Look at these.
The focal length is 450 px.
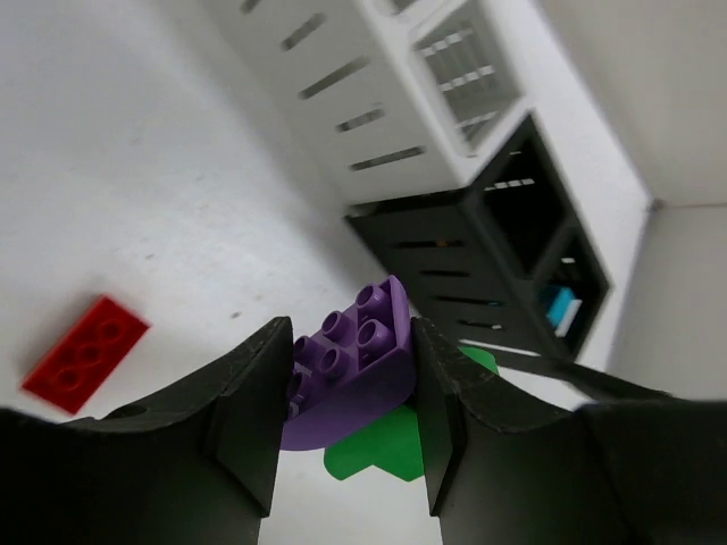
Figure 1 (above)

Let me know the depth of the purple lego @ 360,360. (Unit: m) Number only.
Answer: 0.132
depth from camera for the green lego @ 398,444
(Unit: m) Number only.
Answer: 0.149
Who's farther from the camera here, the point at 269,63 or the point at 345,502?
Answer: point at 345,502
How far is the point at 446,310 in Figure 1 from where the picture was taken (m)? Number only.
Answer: 0.387
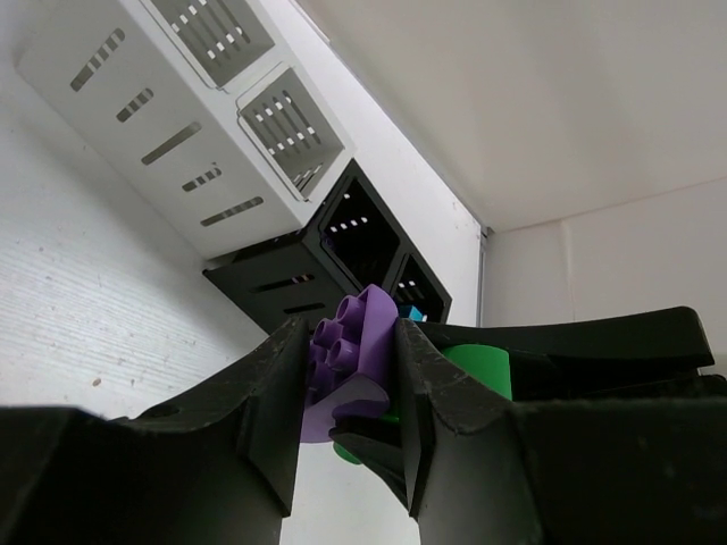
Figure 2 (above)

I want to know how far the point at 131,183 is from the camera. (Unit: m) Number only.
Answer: 0.351
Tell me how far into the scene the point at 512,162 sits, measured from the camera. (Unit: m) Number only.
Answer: 0.784
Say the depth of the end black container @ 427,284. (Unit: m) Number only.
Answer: 0.444
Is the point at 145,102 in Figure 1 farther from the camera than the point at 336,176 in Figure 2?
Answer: No
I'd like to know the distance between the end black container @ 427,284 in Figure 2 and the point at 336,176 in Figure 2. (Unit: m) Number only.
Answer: 0.152
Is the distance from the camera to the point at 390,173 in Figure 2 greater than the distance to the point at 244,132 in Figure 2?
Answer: Yes
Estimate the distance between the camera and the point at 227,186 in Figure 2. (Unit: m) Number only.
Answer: 0.314
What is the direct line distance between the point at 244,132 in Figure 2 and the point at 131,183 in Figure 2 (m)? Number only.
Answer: 0.127
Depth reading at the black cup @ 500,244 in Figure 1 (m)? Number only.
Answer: 0.297
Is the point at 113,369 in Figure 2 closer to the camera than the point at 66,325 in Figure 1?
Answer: No
